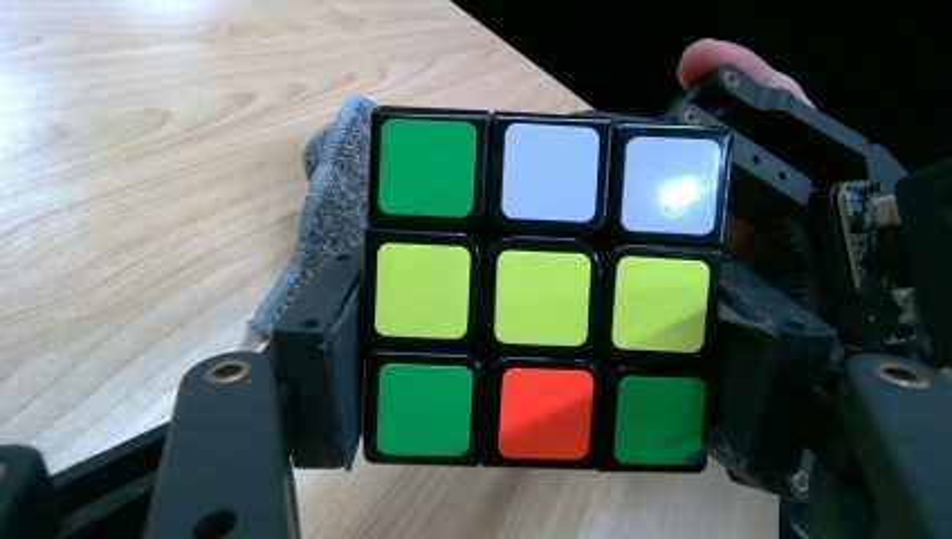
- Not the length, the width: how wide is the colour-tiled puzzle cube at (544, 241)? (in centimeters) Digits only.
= 5.9
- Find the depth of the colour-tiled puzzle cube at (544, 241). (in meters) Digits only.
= 0.083
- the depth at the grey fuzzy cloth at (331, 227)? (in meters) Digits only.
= 0.199
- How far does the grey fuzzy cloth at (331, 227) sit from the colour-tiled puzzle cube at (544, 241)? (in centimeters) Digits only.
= 13.7
